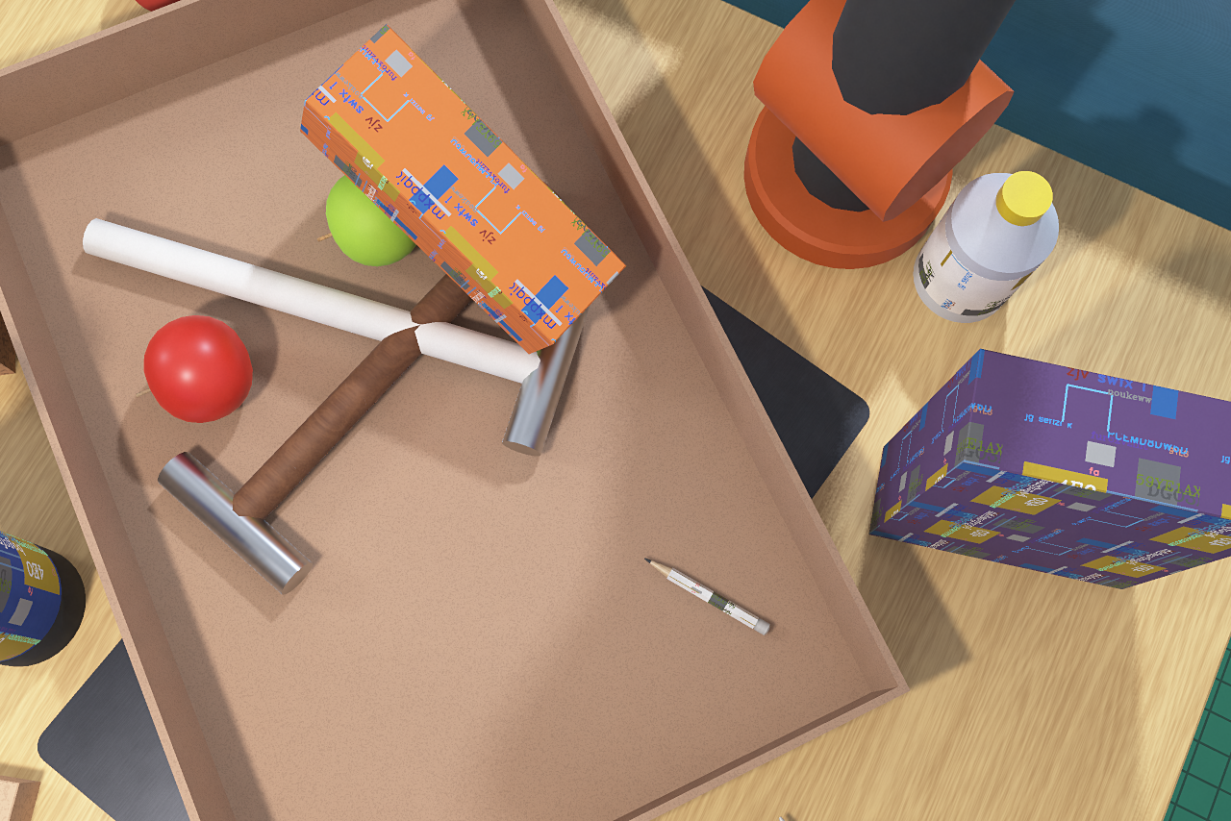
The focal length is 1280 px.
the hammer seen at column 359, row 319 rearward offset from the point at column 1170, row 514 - 199 millimeters
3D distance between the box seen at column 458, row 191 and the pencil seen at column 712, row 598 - 300 millimeters
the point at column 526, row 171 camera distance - 772 millimeters
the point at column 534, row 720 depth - 804 millimeters
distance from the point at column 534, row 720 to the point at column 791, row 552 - 198 millimeters
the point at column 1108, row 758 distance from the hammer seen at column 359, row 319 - 557 millimeters
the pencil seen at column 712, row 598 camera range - 819 millimeters
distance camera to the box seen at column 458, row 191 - 760 millimeters
